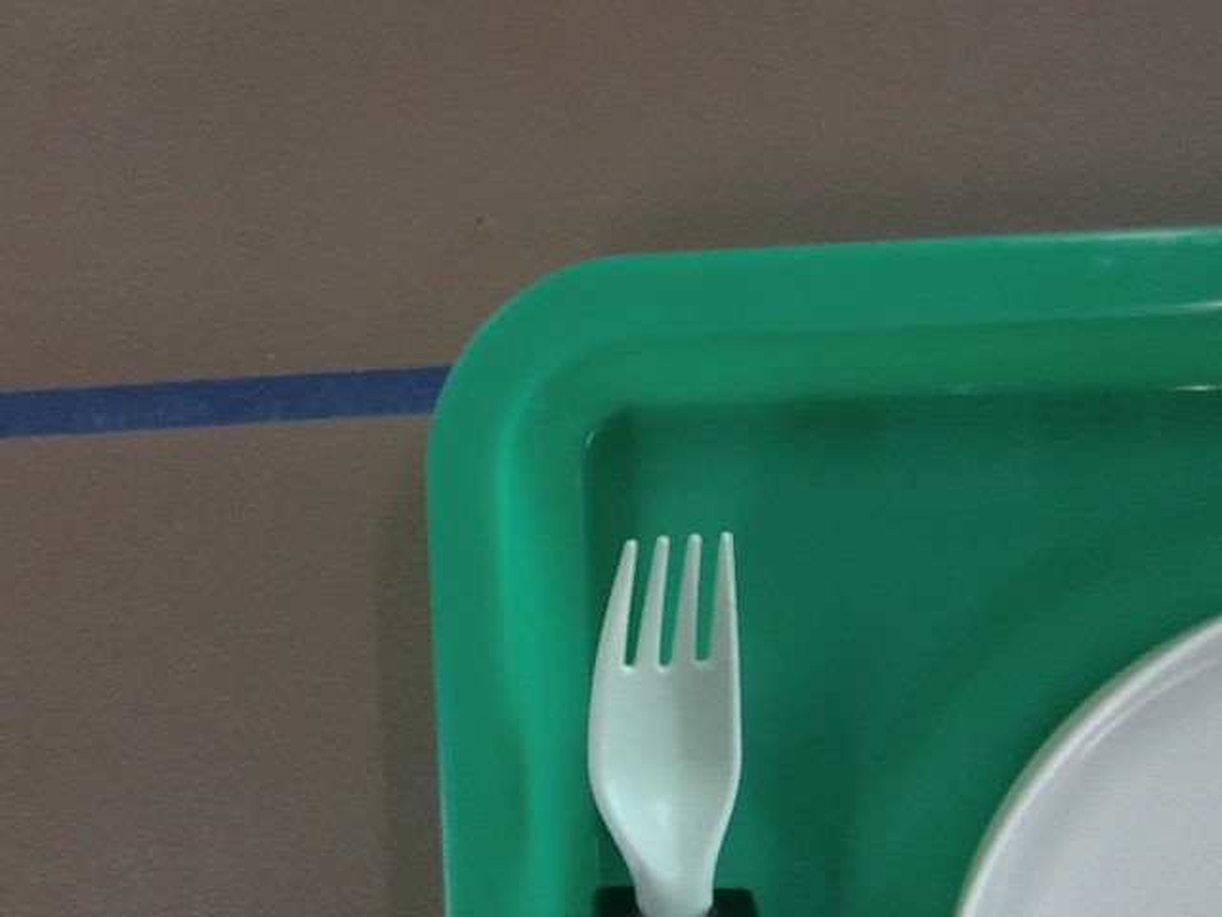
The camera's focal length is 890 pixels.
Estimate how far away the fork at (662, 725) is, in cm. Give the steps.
True span ≈ 2.6 cm
Opposite edges: (589, 725), (739, 725)
Apparent span = 739 − 589 = 150 px
Distance from the camera = focal length × true span ÷ apparent span = 890 × 2.6 ÷ 150 = 15.4 cm
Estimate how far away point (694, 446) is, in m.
0.179
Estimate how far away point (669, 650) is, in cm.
16.3
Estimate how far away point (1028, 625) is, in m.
0.176
